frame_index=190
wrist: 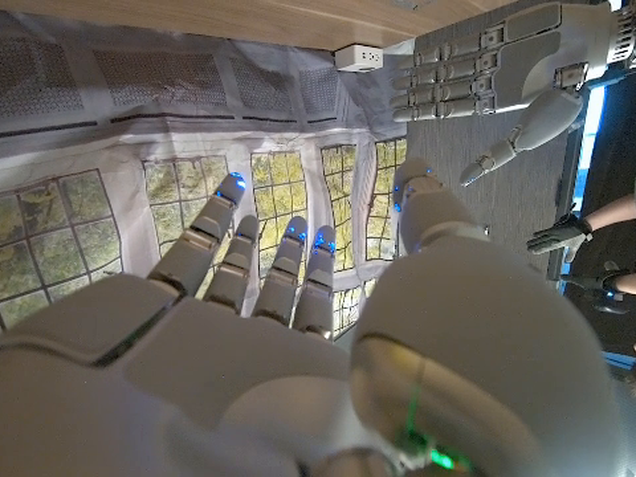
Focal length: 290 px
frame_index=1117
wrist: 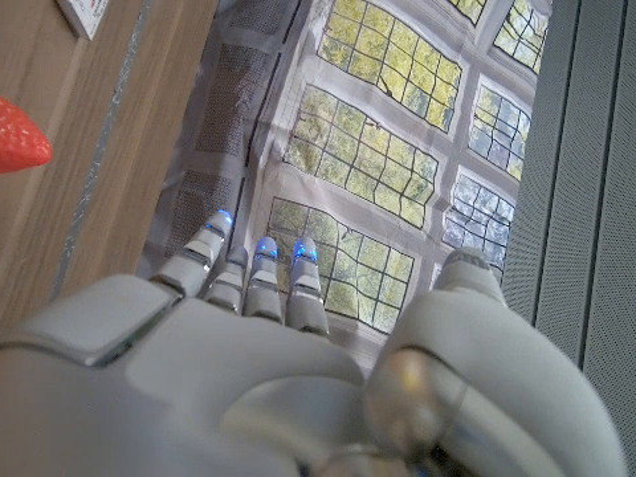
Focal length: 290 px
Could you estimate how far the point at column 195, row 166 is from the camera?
Approx. 56.0 centimeters
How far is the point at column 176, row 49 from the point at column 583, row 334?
Approx. 157.7 centimeters
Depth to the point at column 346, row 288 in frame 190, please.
Approx. 99.9 centimeters
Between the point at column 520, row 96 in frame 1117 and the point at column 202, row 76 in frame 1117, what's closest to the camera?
The point at column 202, row 76 in frame 1117
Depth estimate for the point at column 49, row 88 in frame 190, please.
Approx. 40.2 centimeters
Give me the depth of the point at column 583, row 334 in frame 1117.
Approx. 121.3 centimeters
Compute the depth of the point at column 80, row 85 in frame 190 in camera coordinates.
Approx. 42.6 centimeters
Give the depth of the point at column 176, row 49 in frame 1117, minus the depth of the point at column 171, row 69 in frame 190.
-7.6 centimeters
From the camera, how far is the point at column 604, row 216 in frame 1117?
Approx. 126.1 centimeters
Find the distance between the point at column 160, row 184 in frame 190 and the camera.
Approx. 50.0 centimeters
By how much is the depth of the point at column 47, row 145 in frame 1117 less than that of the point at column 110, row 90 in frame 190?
29.1 centimeters
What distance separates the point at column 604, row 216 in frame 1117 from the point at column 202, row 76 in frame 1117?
Approx. 153.0 centimeters
